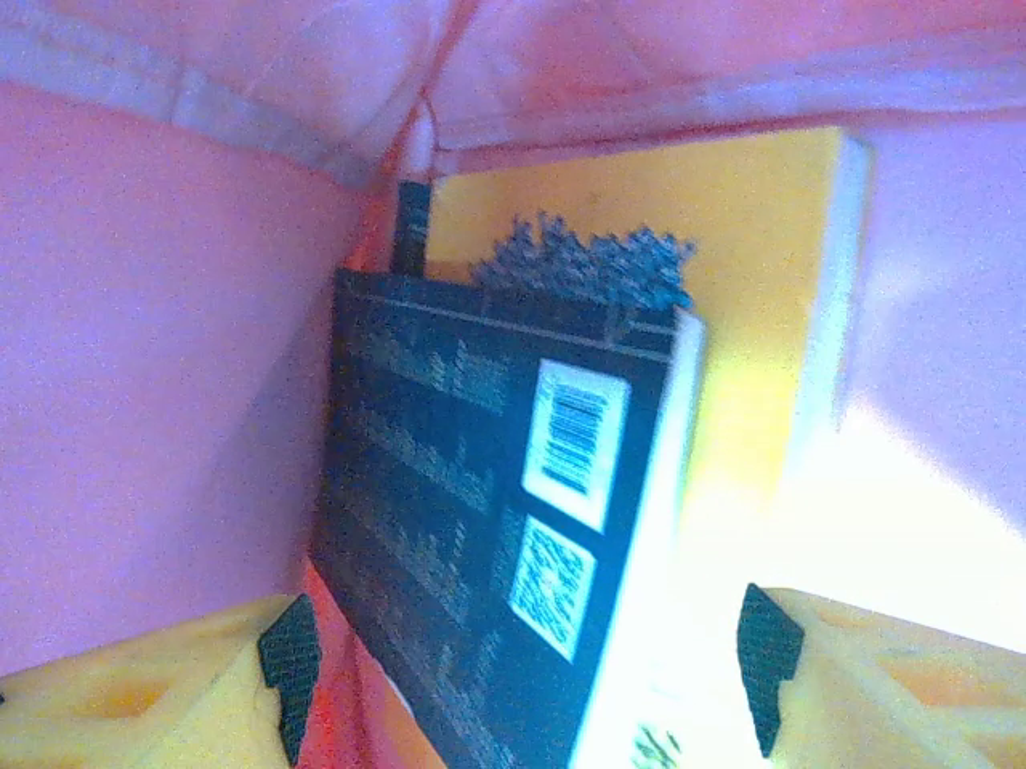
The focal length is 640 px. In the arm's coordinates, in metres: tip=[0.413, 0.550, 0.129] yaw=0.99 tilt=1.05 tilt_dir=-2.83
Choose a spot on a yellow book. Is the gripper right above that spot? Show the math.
Yellow book: pixel (754, 273)
Spot straight below the gripper: (739, 579)
Offset right in the picture ≈ 0.013 m
Offset up in the picture ≈ 0.057 m
Picture right, in the arm's axes = (cos(yaw), sin(yaw)) = (cos(0.99), sin(0.99)) = (0.549, 0.836)
Picture up, in the arm's axes = (-sin(yaw), cos(yaw)) = (-0.836, 0.549)
Move = offset right · picture right + offset up · picture up = 0.013 · (0.549, 0.836) + 0.057 · (-0.836, 0.549) = (-0.041, 0.042) m
New position = tip + move = (0.413, 0.550) + (-0.041, 0.042) = (0.372, 0.592) m
Length of the move = √((-0.041)² + 0.042²) = 0.059 m
Lined up (within 0.02 m)? 0.059 ≥ 0.02, so no
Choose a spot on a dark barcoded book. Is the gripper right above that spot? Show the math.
Dark barcoded book: pixel (465, 481)
Spot straight below the gripper: (739, 579)
Offset right in the picture ≈ -0.076 m
Offset up in the picture ≈ 0.019 m
Picture right, in the arm's axes = (cos(yaw), sin(yaw)) = (cos(0.99), sin(0.99)) = (0.549, 0.836)
Picture up, in the arm's axes = (-sin(yaw), cos(yaw)) = (-0.836, 0.549)
Move = offset right · picture right + offset up · picture up = -0.076 · (0.549, 0.836) + 0.019 · (-0.836, 0.549) = (-0.058, -0.053) m
New position = tip + move = (0.413, 0.550) + (-0.058, -0.053) = (0.355, 0.497) m
Length of the move = √((-0.058)² + (-0.053)²) = 0.079 m
Lined up (within 0.02 m)? 0.079 ≥ 0.02, so no
